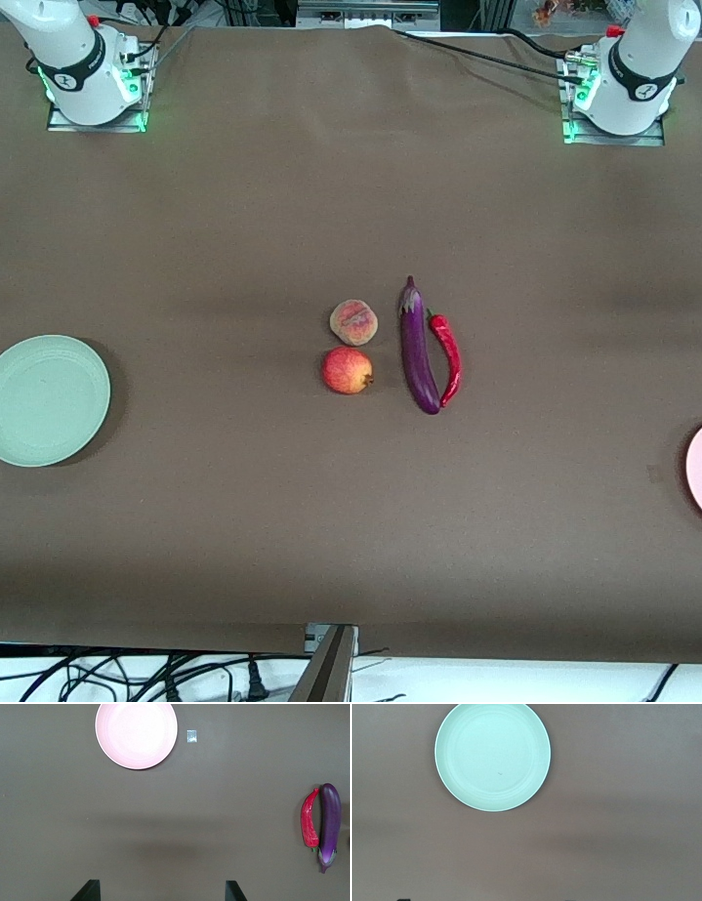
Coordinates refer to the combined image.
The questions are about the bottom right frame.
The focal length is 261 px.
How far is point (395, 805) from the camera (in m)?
0.56
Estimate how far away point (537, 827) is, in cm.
56.6
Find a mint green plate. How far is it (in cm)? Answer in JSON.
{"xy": [492, 752], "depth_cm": 52.1}
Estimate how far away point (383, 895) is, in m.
0.61
